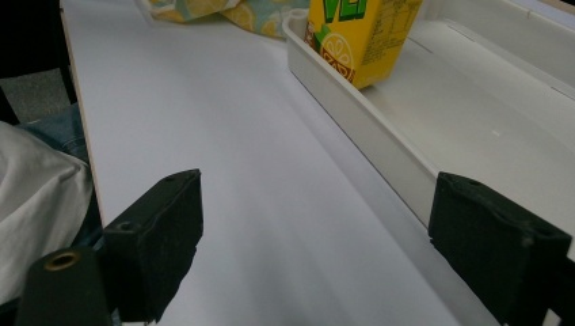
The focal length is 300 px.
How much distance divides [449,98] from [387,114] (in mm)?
58

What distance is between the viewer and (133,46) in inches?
10.86

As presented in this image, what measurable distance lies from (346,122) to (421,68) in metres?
0.112

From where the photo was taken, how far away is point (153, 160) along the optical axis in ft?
0.629

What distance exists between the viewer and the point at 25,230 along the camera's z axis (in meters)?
0.183

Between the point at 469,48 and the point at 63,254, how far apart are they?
13.23 inches

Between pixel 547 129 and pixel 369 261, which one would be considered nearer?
pixel 369 261

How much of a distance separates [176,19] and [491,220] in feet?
1.052

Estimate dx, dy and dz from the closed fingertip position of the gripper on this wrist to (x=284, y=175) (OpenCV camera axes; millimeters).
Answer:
(-11, 2, 73)

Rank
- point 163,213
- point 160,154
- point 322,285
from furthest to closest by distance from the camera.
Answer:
point 160,154 → point 322,285 → point 163,213

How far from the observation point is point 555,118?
220 millimetres

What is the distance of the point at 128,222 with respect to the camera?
0.066 metres

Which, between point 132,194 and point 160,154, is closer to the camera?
point 132,194

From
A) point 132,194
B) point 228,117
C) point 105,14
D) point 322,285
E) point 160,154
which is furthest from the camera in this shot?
point 105,14

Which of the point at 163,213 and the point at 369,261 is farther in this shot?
the point at 369,261

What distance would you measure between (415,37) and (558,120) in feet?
0.455

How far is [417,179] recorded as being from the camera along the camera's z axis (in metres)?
0.155

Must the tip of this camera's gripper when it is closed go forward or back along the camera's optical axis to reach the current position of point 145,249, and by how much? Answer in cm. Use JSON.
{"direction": "back", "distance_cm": 4.9}

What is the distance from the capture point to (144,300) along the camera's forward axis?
0.065m

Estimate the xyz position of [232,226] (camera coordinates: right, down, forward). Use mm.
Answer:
(-30, 35, 164)

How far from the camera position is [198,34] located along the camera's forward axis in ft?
0.955

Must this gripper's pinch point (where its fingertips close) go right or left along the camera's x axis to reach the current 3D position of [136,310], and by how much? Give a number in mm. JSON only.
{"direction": "left", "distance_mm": 43}

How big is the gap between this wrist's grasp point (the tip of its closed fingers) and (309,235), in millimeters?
59

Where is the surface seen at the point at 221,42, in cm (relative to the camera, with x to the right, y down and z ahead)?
(-6.3, -11.5, 28.2)

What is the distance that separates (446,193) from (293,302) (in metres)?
0.090

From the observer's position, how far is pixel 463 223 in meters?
0.081

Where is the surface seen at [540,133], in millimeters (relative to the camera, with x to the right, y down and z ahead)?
(183, -21, 211)
